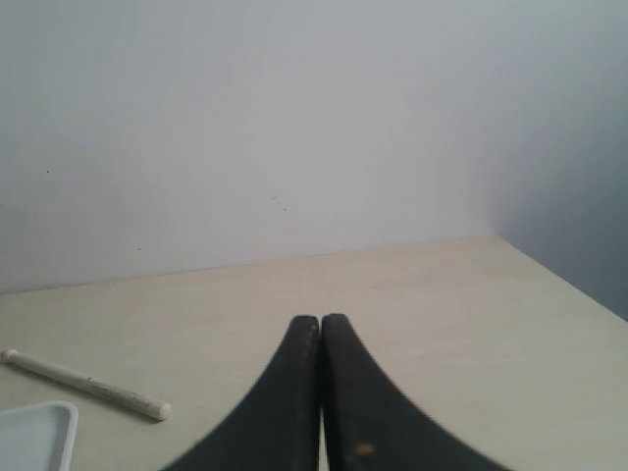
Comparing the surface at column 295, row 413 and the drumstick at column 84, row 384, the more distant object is the drumstick at column 84, row 384.
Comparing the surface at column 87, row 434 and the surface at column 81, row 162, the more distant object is the surface at column 81, row 162.
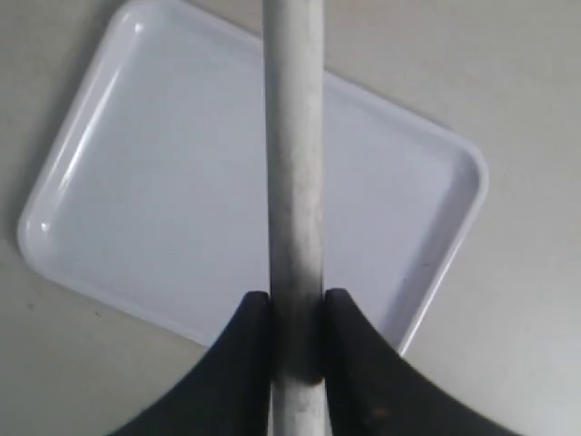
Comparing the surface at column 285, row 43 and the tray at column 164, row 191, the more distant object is the tray at column 164, row 191.
